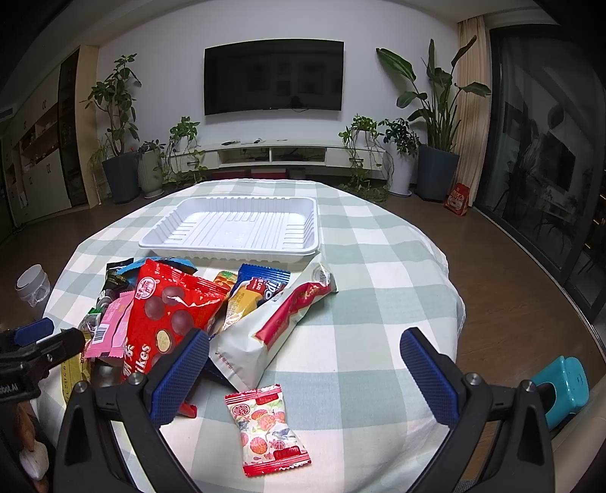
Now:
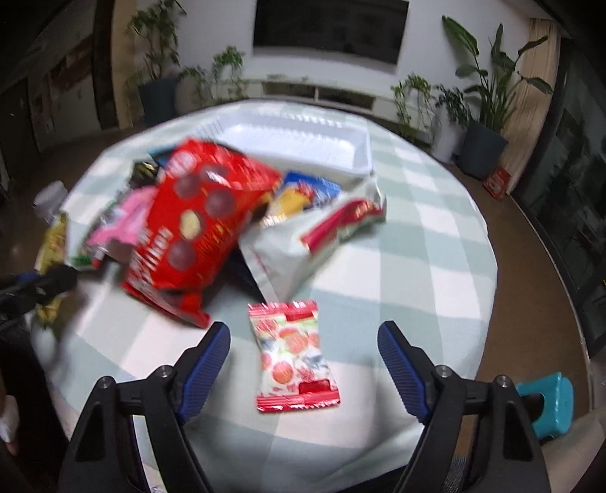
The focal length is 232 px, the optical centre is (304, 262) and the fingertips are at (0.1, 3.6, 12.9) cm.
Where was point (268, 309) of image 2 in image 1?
[240, 396]
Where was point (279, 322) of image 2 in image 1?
[250, 406]
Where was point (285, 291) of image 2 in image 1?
[251, 380]
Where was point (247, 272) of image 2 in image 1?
[217, 370]
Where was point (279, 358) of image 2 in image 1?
[254, 435]
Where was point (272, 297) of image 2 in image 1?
[242, 386]
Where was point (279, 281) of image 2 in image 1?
[244, 374]
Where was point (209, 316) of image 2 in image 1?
[195, 407]
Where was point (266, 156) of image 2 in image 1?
[220, 252]
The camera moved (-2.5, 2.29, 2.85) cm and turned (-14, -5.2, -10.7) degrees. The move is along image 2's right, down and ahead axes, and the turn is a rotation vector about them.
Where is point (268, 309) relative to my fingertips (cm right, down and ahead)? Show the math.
Match in image 1: (240, 396)
Lens distortion: too large to triangulate
Estimated depth ≈ 14.4 cm
Right of the camera = (x - centre x) × depth / focal length = (268 - 304) × 14.4 / 232 = -2.2 cm
Down from the camera = (y - centre y) × depth / focal length = (309 - 262) × 14.4 / 232 = 2.9 cm
Offset = (right, down, depth) - fingertips = (-2.2, 2.9, 14.4) - (0.1, 3.6, 12.9) = (-2.3, -0.7, 1.5) cm
Between the fingers? no
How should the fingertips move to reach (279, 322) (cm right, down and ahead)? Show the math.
Match in image 1: (250, 406)
Lens distortion: too large to triangulate
Estimated depth ≈ 13.6 cm
Right of the camera = (x - centre x) × depth / focal length = (279 - 304) × 13.6 / 232 = -1.5 cm
Down from the camera = (y - centre y) × depth / focal length = (322 - 262) × 13.6 / 232 = 3.5 cm
Offset = (right, down, depth) - fingertips = (-1.5, 3.5, 13.6) - (0.1, 3.6, 12.9) = (-1.6, -0.1, 0.7) cm
Between the fingers? maybe
